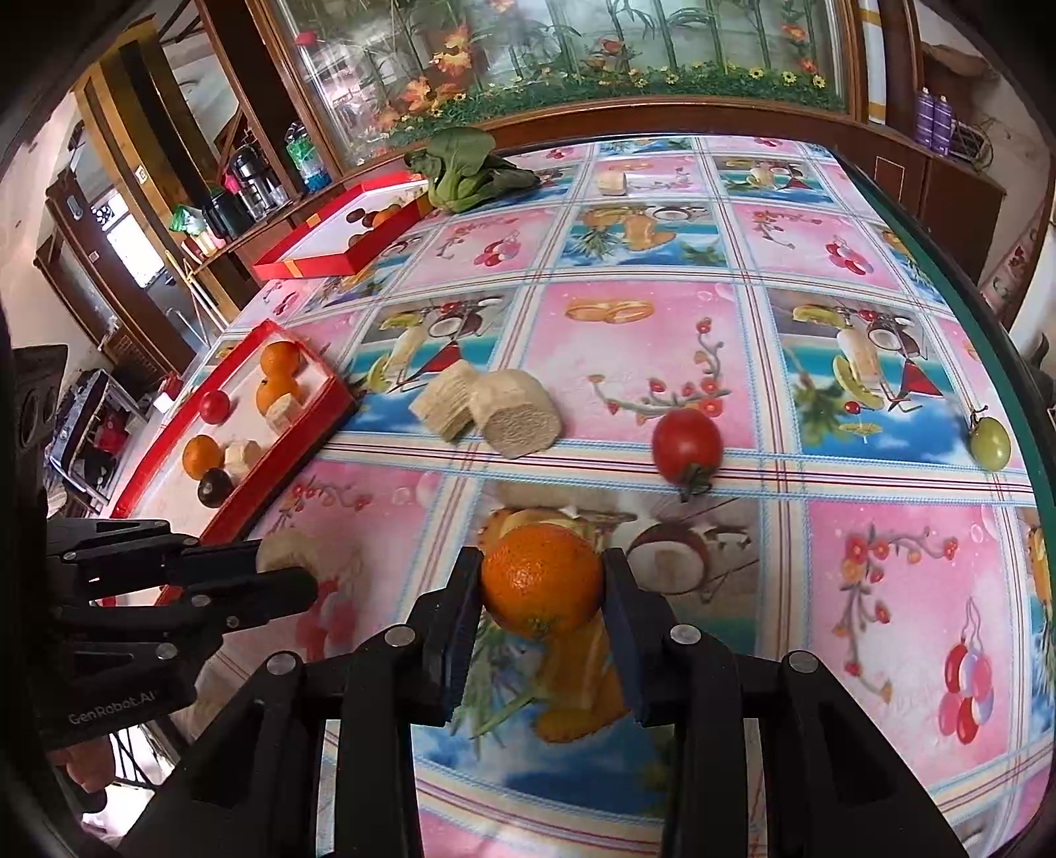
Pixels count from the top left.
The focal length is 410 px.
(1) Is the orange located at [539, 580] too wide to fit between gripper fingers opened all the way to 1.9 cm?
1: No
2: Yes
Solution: 2
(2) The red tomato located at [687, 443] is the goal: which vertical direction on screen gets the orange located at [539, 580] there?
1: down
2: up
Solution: 2
